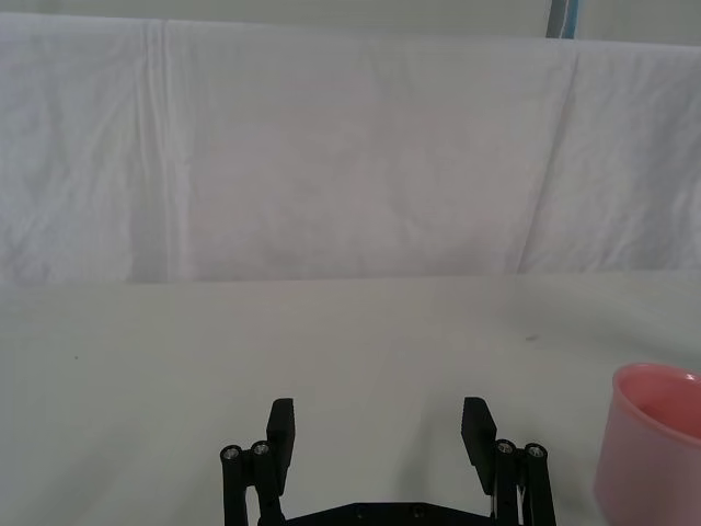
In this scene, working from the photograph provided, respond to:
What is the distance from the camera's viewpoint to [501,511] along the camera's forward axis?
5.02 inches

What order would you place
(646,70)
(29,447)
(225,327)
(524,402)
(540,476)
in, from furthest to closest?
(646,70)
(225,327)
(524,402)
(29,447)
(540,476)

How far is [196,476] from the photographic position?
0.303m

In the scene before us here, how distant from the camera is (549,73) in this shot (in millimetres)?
547

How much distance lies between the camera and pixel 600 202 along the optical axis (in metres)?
0.642

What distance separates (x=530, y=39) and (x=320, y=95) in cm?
26.8

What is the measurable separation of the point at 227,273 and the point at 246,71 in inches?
10.57

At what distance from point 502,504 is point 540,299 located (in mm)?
471

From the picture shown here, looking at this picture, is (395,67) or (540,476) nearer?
(540,476)

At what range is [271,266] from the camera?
0.619 meters

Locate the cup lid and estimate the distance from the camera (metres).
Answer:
(650,449), 0.241 metres

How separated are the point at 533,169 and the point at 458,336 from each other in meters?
0.284

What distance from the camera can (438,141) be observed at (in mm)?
568

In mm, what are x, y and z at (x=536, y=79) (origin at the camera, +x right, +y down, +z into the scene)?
(231, -233, 547)

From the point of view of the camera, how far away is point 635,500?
0.257 metres

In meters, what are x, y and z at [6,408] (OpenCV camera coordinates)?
(-0.289, 0.120, 0.357)

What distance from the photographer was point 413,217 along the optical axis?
61.5 cm

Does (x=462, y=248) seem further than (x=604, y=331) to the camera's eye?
Yes
